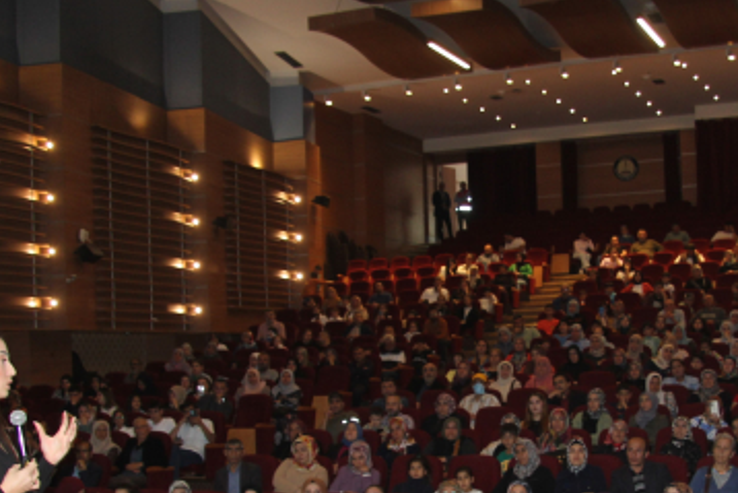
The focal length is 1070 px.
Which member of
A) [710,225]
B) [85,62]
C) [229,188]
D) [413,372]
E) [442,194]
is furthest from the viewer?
[442,194]

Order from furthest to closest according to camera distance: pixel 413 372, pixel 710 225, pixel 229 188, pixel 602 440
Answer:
pixel 710 225
pixel 229 188
pixel 413 372
pixel 602 440

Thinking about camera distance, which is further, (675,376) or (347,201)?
(347,201)

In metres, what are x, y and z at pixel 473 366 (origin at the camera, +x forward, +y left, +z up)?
(10.07, -0.99, -1.13)

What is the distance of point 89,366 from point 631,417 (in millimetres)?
6937

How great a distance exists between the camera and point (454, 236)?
19977 millimetres

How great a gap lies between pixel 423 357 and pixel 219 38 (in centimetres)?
575

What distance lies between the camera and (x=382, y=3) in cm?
1265

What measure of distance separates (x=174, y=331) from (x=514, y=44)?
531 cm

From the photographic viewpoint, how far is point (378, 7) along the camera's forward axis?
12283 mm

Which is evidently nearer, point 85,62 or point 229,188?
point 85,62

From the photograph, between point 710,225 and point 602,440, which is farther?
point 710,225

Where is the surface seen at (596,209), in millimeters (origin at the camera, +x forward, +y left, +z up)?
(19620, -4202, 689)

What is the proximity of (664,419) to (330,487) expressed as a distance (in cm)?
235

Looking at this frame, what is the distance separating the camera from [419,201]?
20.6 metres

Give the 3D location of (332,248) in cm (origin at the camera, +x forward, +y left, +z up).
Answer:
(1704, 55, -5)

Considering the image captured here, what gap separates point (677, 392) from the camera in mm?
8012

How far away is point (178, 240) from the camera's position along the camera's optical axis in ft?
43.2

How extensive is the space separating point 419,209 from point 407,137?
1383 mm

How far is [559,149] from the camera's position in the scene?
2125 cm

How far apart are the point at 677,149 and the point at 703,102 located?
1.63 metres

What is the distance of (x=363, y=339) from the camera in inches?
438

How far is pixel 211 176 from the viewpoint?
13622mm
